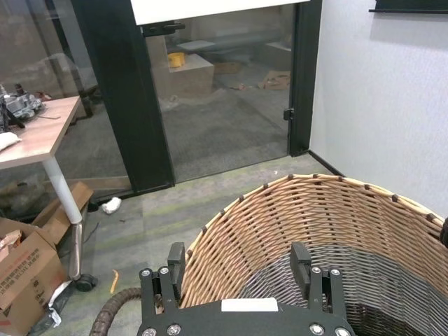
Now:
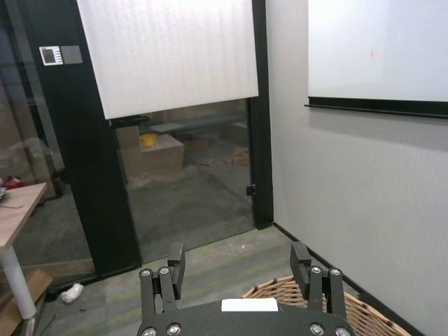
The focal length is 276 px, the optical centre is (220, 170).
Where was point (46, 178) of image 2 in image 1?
[76, 94]
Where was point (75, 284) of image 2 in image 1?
[113, 198]
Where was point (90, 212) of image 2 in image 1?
[124, 129]
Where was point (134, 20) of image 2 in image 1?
out of view
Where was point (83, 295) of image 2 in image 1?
[122, 207]
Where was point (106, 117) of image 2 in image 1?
[137, 23]
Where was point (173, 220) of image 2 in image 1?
[206, 142]
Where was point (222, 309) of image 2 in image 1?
on the gripper
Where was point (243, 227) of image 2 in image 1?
[276, 153]
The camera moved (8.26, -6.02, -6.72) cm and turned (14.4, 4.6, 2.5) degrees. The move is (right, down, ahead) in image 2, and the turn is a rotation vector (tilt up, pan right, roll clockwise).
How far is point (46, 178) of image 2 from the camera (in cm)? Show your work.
In image 1: (76, 94)
Lens distortion: small
With the camera's turn undone = (76, 94) rotated by (-14.4, -4.6, -2.5) degrees = (50, 170)
Shift in y = 170 − 178 = -8 px, too small to triangulate
Depth ≈ 150.4 cm
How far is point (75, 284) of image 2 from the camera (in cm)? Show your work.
In image 1: (113, 198)
Lens distortion: small
With the camera's turn undone = (113, 198) rotated by (-14.4, -4.6, -2.5) degrees = (82, 280)
Shift in x = 82 − 75 = 7 px, too small to triangulate
Depth ≈ 165.1 cm
